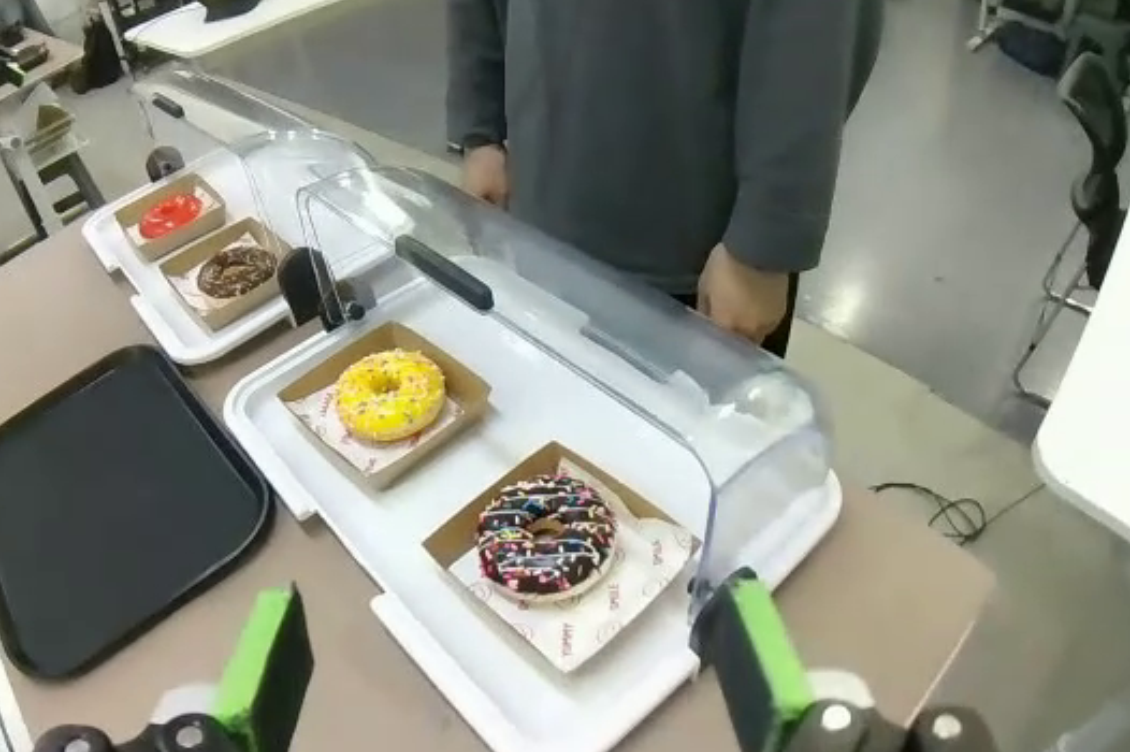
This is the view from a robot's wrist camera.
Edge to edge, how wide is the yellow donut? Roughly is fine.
about 9 cm
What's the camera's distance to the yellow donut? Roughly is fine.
about 62 cm
